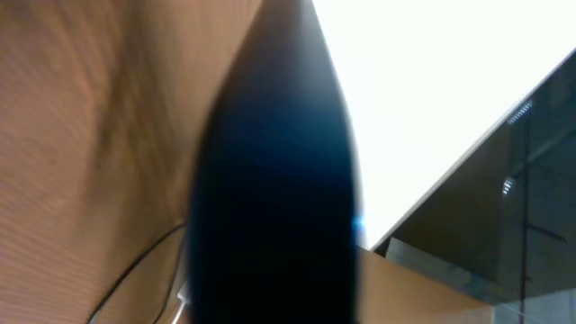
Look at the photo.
### Does point column 558, row 301 lie farther from the camera than point column 485, row 184?
Yes.

### Please give distance of point column 170, row 143 from point column 211, row 35. No need to be exact. Tell me briefly.
I get 12 cm.

### Need the camera-distance difference: point column 170, row 143 minus point column 172, row 82. No need to be exact. Tell me briefly.
By about 4 cm.

### Checking: how far is point column 211, row 35 from my camera right now? No need to be exact. Tell me briefly.
29 cm, roughly.

### Estimate the camera's range to point column 353, row 23. No need to be exact. Tell me briefly.
It's roughly 44 cm from the lens.

### Compute the depth of point column 87, row 265 in camera coordinates. No need to be exact. Tell me briefly.
The camera is 27 cm from point column 87, row 265.

